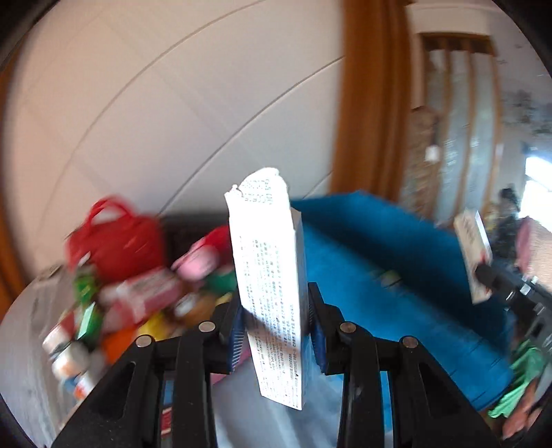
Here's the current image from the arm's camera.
Question: Straight-line distance, the surface at (245,63) to the surface at (200,92) in centimeters? A rough figure will do.
Answer: 20 cm

Question: What's the camera's distance to the surface at (153,220) in centimeters? A rough figure will do.
Answer: 49 cm

Question: What's the range from the camera to the surface at (335,409) in centimeters? A rough figure will do.
Answer: 30 cm

Question: Depth to the surface at (232,350), please. [centimeters] A rough figure will do.
Answer: 7 cm

Question: What is the distance between the camera and the surface at (108,194) in centimeters? A rough figure will do.
Answer: 55 cm

Question: Give me the depth of the surface at (245,63). [centimeters] A rough figure will do.
Answer: 56 cm

Question: How far away does the surface at (156,220) sit from the point where this was shot in centimeters? A rough figure will do.
Answer: 51 cm

Question: How far away from the viewer does the surface at (200,92) sit in centimeters? A rough figure will do.
Answer: 56 cm

